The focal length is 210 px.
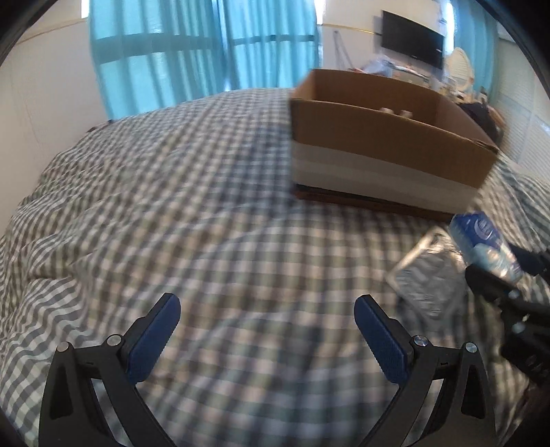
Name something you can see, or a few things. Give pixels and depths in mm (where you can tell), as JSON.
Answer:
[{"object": "tissue pack", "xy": [481, 241]}, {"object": "checked bed cover", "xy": [172, 206], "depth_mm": 192}, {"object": "box", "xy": [385, 138], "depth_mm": 137}, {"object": "wall television", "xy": [413, 38]}, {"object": "silvery flat packet", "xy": [430, 272], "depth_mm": 139}]

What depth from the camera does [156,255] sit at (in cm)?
16.0

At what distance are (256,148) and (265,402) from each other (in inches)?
11.07

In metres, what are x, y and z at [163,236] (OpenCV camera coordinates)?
(-0.091, 0.001, 0.172)

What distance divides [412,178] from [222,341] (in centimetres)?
20.4

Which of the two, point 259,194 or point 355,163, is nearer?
point 355,163

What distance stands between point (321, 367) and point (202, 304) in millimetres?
91

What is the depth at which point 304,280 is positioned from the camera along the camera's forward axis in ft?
0.479

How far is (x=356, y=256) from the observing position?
0.156 meters

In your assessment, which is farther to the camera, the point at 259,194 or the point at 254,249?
the point at 259,194

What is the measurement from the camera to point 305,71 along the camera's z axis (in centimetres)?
160.5

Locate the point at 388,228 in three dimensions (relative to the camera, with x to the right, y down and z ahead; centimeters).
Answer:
(11.4, -0.7, 17.5)

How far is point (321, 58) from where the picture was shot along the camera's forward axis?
140.0cm

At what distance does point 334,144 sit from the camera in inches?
6.28

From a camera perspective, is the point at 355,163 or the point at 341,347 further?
the point at 355,163

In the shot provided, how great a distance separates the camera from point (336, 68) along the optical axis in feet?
4.708

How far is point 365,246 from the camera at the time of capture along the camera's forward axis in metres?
0.162

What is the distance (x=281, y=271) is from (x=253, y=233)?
47 mm
